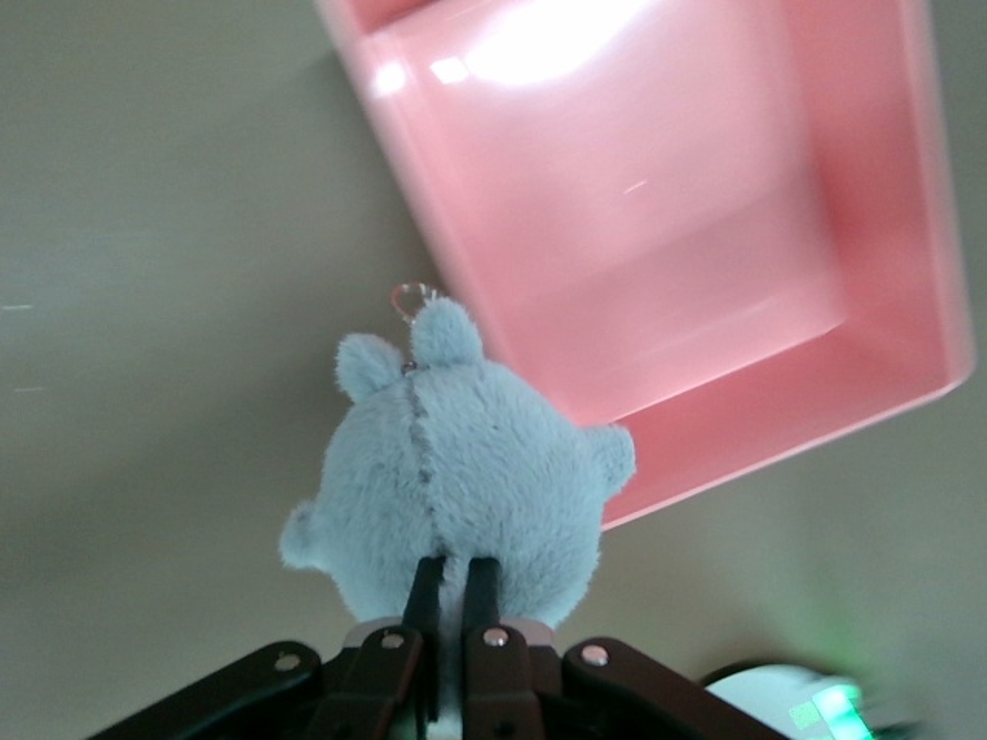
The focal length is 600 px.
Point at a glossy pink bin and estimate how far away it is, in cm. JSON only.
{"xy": [680, 201], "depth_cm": 38.6}
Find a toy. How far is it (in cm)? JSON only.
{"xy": [454, 463], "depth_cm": 15.4}
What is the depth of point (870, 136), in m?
0.326
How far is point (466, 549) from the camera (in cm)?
14.5
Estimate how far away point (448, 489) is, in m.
0.150
